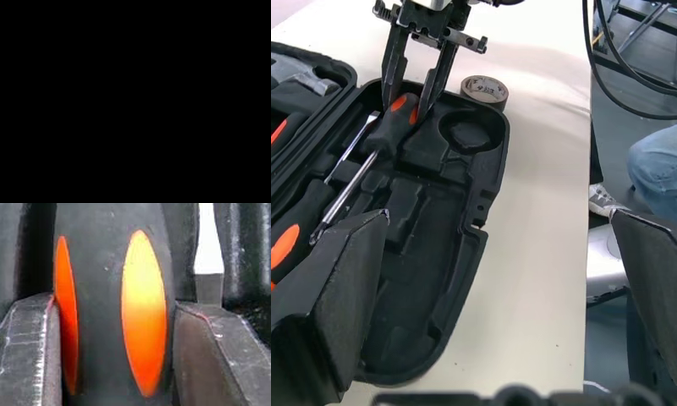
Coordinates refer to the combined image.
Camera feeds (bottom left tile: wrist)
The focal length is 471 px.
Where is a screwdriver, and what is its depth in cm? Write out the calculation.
Location: (106, 254)
Edges: (54, 232), (165, 226)
Apparent span = √((165 − 54)² + (232 − 226)²) = 111 px
Actual span ≈ 2.3 cm
Distance = focal length × actual span ÷ apparent span = 471 × 2.3 ÷ 111 = 9.8 cm
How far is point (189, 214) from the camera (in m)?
0.114
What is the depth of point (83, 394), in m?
0.094
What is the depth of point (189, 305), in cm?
9.8
